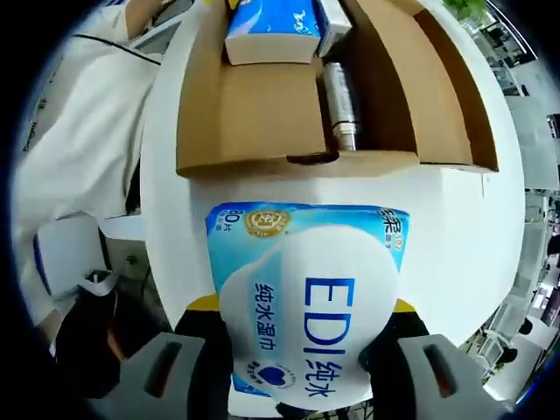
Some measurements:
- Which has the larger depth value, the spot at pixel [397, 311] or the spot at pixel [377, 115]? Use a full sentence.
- From the camera's viewpoint, the farther of the spot at pixel [397, 311] and the spot at pixel [377, 115] is the spot at pixel [377, 115].
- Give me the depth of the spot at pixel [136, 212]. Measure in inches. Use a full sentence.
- The distance from the camera to the spot at pixel [136, 212] is 6.5 inches.
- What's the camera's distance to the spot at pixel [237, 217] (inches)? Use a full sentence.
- The z-distance from the camera to the spot at pixel [237, 217] is 3.0 inches.
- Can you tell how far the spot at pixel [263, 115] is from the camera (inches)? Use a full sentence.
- The camera sees the spot at pixel [263, 115] at a depth of 6.7 inches.
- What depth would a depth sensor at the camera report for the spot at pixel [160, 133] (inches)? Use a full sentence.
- The scene depth at the spot at pixel [160, 133] is 6.5 inches.
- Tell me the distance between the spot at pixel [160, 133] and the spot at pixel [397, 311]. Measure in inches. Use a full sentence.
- The real-world distance between the spot at pixel [160, 133] and the spot at pixel [397, 311] is approximately 10.8 inches.
